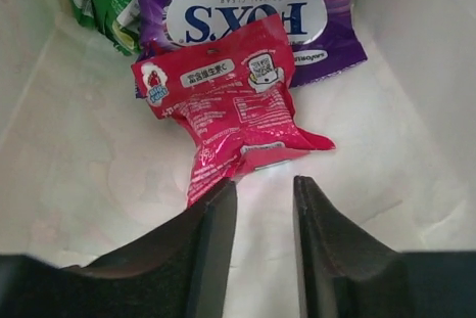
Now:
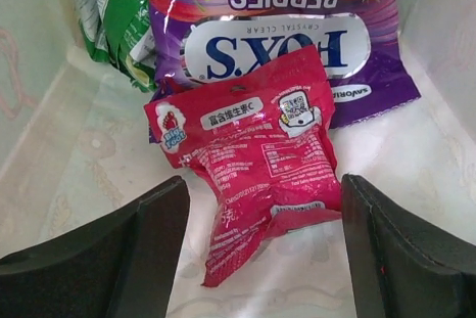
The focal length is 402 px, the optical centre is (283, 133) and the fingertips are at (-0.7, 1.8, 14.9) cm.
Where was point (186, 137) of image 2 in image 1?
[168, 93]
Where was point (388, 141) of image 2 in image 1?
[339, 95]
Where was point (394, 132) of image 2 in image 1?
[344, 88]
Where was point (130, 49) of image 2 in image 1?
[117, 15]
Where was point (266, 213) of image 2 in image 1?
[236, 152]
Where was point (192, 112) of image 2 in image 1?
[173, 72]
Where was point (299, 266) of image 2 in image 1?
[266, 195]
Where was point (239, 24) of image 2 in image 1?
out of view
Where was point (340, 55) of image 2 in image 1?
[301, 24]
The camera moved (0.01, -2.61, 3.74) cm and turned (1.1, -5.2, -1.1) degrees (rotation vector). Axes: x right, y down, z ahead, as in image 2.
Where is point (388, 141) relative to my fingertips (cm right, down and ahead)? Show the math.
Same point in image 1: (339, 95)
Lens distortion: small
Corrected for the turn = (339, 95) rotated by (-1.1, 5.2, 1.1) degrees = (377, 104)
Disparity in y = 104 - 141 = -37 px
Pixels from centre = 104 - 133 = -29 px
Depth = (focal length * move down - pixels from centre * move ahead) / disparity = (402 * (-2.61) - (-29) * 3.74) / (-37) = (-1049.22 - (-108.46)) / (-37) = -940.76 / (-37) = 25.4 cm
Right of the camera = (x - centre x) * depth / focal length = (388 - 283) * 25.4 / 402 = 6.6 cm
Down from the camera = (y - centre y) * depth / focal length = (141 - 133) * 25.4 / 402 = 0.5 cm
From the fingertips = (right, down, depth) - fingertips = (6.6, 0.5, 25.4) - (-0.7, 1.8, 14.9) = (7.3, -1.3, 10.5) cm
Between the fingers? no
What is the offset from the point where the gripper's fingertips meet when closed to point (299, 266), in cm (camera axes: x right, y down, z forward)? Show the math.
Same point in image 1: (266, 195)
Lens distortion: small
Corrected for the turn = (266, 195) rotated by (-1.1, 5.2, 1.1) degrees = (301, 203)
Disparity in y = 203 - 266 = -63 px
Pixels from centre = 203 - 133 = 70 px
Depth = (focal length * move down - pixels from centre * move ahead) / disparity = (402 * (-2.61) - 70 * 3.74) / (-63) = (-1049.22 - 261.8) / (-63) = -1311.02 / (-63) = 20.8 cm
Right of the camera = (x - centre x) * depth / focal length = (299 - 283) * 20.8 / 402 = 0.8 cm
Down from the camera = (y - centre y) * depth / focal length = (266 - 133) * 20.8 / 402 = 6.9 cm
From the fingertips = (right, down, depth) - fingertips = (0.8, 6.9, 20.8) - (-0.7, 1.8, 14.9) = (1.5, 5.1, 5.9) cm
Between the fingers? no
